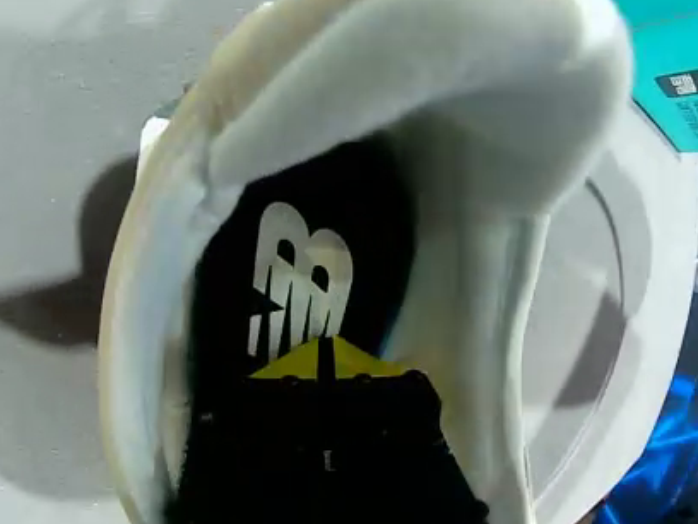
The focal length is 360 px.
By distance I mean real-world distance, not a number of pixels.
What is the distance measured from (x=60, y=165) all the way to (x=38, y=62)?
0.043m

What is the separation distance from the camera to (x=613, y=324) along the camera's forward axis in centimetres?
27.6

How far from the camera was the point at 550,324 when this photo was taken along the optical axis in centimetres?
21.9

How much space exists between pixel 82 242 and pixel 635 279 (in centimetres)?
43.6

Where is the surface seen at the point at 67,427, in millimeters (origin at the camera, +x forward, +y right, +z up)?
(107, -115, -76)

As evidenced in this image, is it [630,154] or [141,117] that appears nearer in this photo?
[141,117]

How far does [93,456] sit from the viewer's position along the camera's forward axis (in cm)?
11.3

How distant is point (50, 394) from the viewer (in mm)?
103

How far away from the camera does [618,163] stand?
0.812ft

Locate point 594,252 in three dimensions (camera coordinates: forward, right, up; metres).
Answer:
(0.237, 0.191, 0.000)

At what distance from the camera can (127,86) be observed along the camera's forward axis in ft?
0.330

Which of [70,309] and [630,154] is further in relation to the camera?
[630,154]

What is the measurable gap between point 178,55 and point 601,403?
450 mm

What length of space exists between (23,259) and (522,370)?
271 millimetres

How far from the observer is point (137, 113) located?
104 millimetres

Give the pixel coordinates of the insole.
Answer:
[286, 266]

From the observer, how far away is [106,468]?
0.116 meters

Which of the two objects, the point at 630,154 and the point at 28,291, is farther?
the point at 630,154
